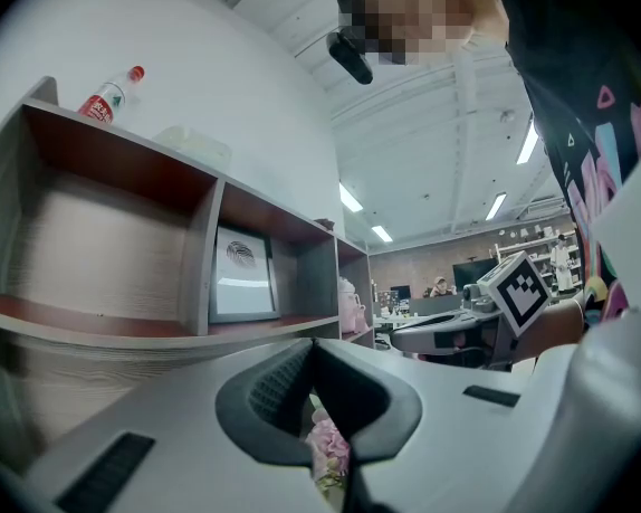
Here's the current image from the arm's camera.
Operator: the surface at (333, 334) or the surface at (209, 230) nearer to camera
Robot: the surface at (209, 230)
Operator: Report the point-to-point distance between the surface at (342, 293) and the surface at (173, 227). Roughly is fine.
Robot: 46 cm
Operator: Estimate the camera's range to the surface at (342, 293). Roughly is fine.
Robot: 51 cm
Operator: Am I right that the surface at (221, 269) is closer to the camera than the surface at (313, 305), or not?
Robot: yes
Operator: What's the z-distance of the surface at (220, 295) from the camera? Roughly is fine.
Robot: 27 cm
